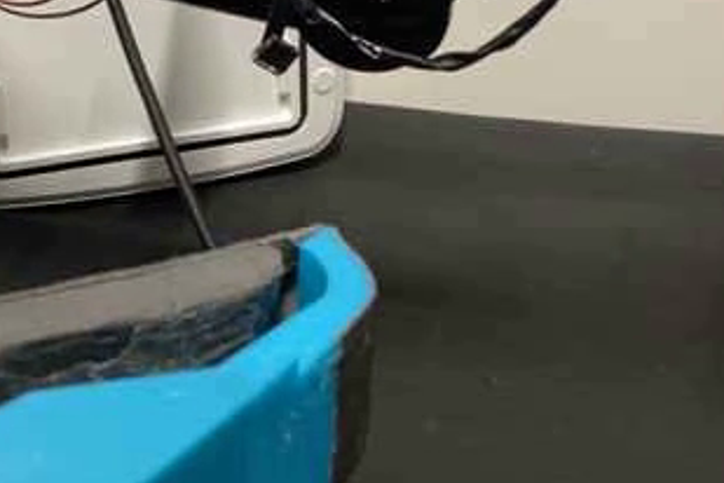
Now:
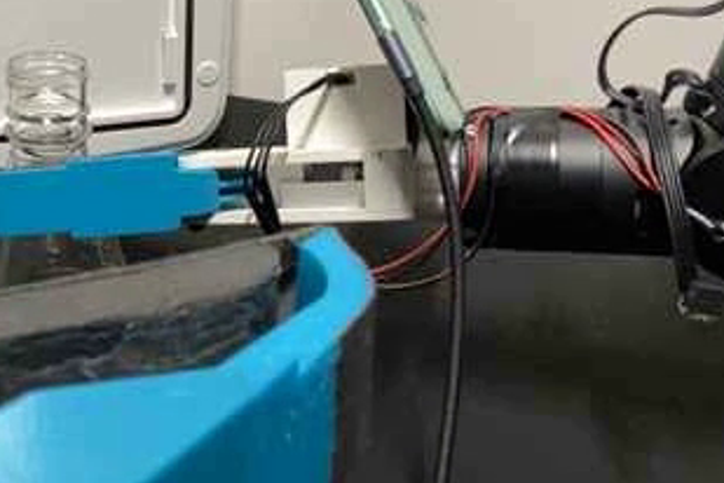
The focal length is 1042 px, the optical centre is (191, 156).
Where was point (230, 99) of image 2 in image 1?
[348, 105]
